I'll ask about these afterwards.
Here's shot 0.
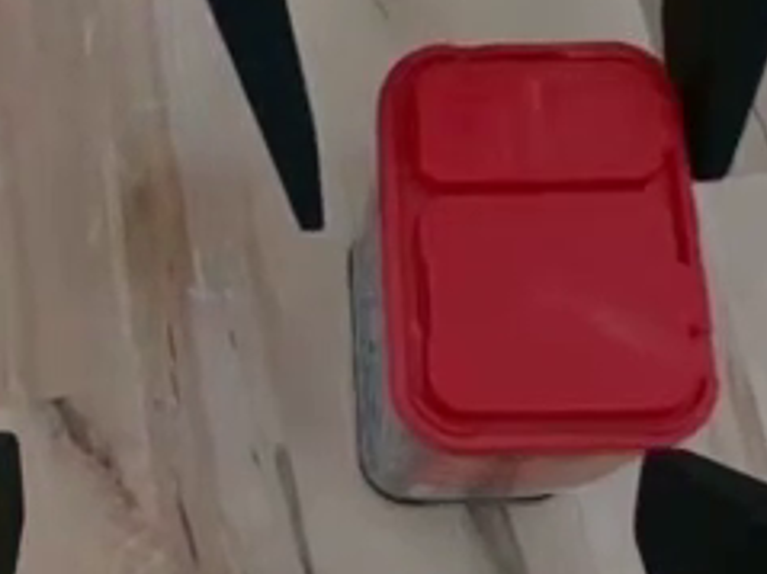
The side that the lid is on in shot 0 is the right.
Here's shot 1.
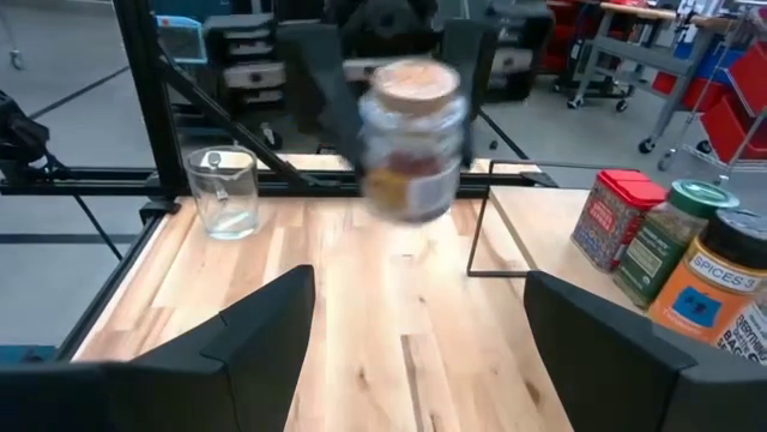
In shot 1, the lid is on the right.
